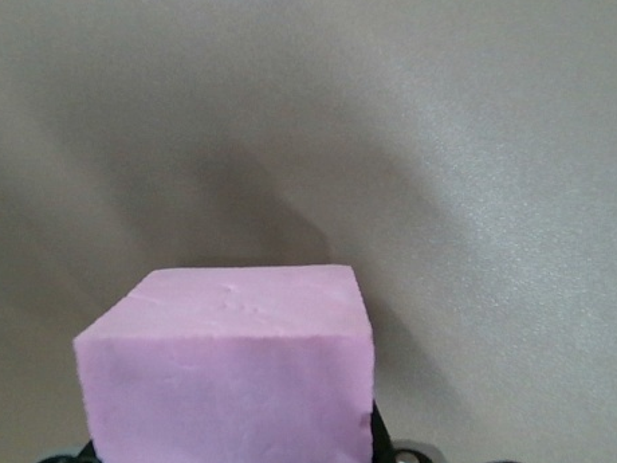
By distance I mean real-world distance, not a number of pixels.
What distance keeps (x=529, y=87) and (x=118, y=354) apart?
0.499 feet

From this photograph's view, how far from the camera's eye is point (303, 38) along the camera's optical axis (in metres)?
0.18

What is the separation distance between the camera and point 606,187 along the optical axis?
0.18 meters

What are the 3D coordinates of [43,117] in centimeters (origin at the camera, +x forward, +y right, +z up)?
(19.6, -10.4, 4.5)

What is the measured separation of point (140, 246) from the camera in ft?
0.65

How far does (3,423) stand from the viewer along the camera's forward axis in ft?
0.70

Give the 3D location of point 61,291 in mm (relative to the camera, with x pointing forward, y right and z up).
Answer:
(204, -99, -24)

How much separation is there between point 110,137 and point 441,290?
0.14 m

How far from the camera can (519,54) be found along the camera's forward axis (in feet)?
0.57

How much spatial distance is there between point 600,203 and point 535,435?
0.278 feet

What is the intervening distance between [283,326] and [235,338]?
0.01m

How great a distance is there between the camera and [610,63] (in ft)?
0.56

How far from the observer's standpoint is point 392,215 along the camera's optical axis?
18.6 cm

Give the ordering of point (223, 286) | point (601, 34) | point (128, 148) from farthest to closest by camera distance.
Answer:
point (128, 148) → point (601, 34) → point (223, 286)

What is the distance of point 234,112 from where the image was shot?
0.618 ft

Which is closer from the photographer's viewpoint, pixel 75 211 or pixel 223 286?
pixel 223 286

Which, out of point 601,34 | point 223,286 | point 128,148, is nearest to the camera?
point 223,286

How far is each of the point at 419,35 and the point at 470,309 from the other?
0.10 m

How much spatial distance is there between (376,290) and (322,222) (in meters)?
0.03

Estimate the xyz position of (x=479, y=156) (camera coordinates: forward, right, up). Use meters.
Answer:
(0.180, 0.059, 0.026)

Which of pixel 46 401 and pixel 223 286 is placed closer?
pixel 223 286

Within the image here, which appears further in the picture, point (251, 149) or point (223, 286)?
point (251, 149)

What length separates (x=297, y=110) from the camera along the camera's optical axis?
186 millimetres
